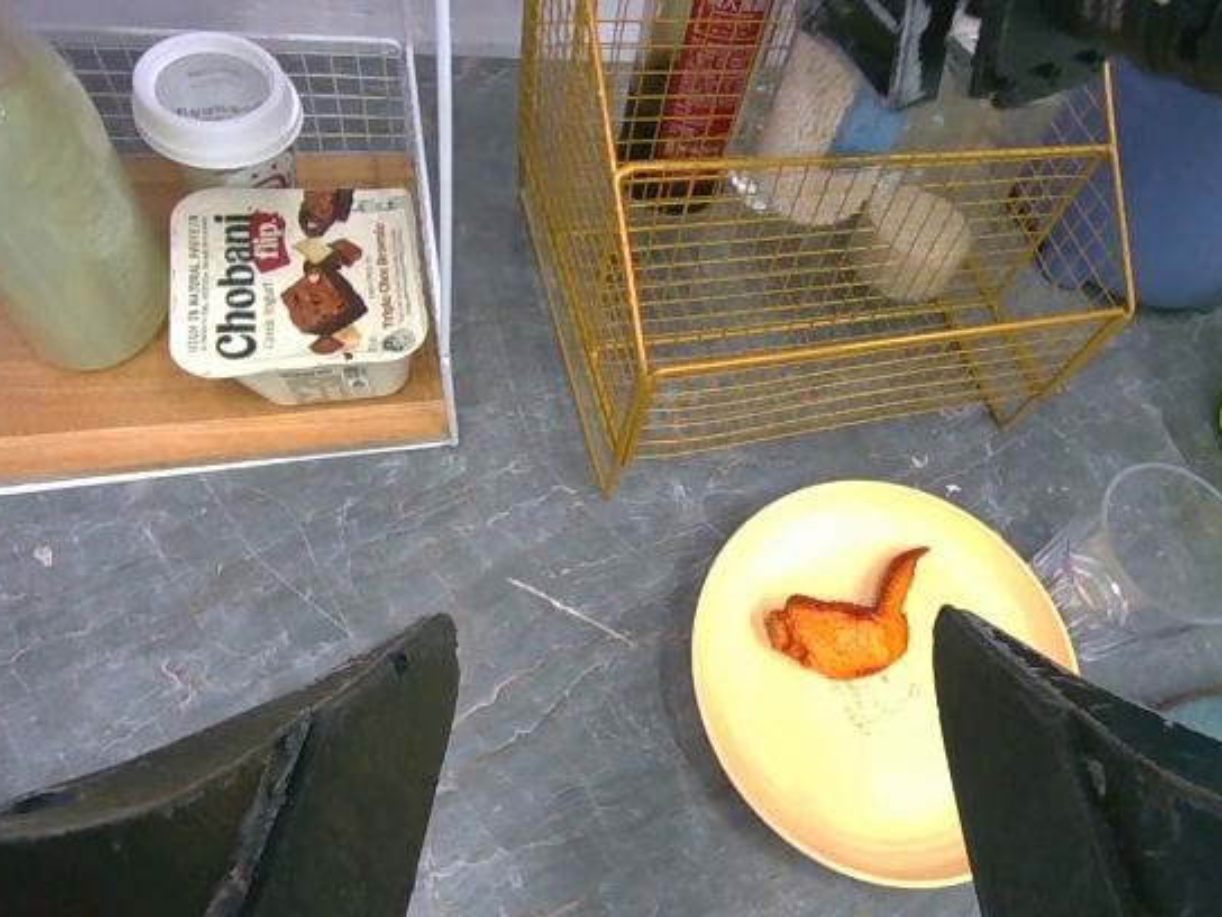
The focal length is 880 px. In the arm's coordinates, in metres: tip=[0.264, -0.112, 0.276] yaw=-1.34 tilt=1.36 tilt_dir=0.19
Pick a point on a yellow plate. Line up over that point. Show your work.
Yellow plate: pixel (839, 763)
Going straight down, the gripper lands at: (570, 853)
Offset right in the picture ≈ 0.124 m
Offset up in the picture ≈ 0.043 m
Picture right, in the arm's axes = (cos(yaw), sin(yaw)) = (cos(-1.34), sin(-1.34)) = (0.229, -0.973)
Picture up, in the arm's axes = (-sin(yaw), cos(yaw)) = (0.973, 0.229)
Move = offset right · picture right + offset up · picture up = 0.124 · (0.229, -0.973) + 0.043 · (0.973, 0.229) = (0.070, -0.111) m
Goal = tip + move = (0.264, -0.112) + (0.070, -0.111) = (0.334, -0.223) m
Length of the move = √(0.070² + (-0.111)²) = 0.131 m
Lined up before moving (within 0.02 m)? 0.131 ≥ 0.02, so no
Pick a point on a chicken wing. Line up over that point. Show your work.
Chicken wing: pixel (839, 639)
Going straight down, the gripper lands at: (570, 853)
Offset right in the picture ≈ 0.120 m
Offset up in the picture ≈ 0.096 m
Picture right, in the arm's axes = (cos(yaw), sin(yaw)) = (cos(-1.34), sin(-1.34)) = (0.229, -0.973)
Picture up, in the arm's axes = (-sin(yaw), cos(yaw)) = (0.973, 0.229)
Move = offset right · picture right + offset up · picture up = 0.120 · (0.229, -0.973) + 0.096 · (0.973, 0.229) = (0.121, -0.095) m
Goal = tip + move = (0.264, -0.112) + (0.121, -0.095) = (0.385, -0.207) m
Length of the move = √(0.121² + (-0.095)²) = 0.154 m
Lined up before moving (within 0.02 m)? 0.154 ≥ 0.02, so no
